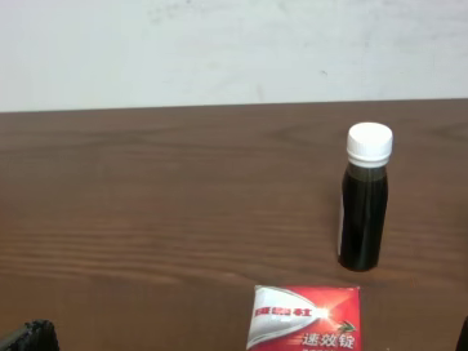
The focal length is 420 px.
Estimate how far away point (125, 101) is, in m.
0.61
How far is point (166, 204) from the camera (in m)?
0.42
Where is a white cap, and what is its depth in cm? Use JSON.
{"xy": [369, 136], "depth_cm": 27.4}
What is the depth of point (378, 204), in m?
0.30
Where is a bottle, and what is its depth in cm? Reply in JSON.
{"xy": [364, 181], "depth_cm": 28.8}
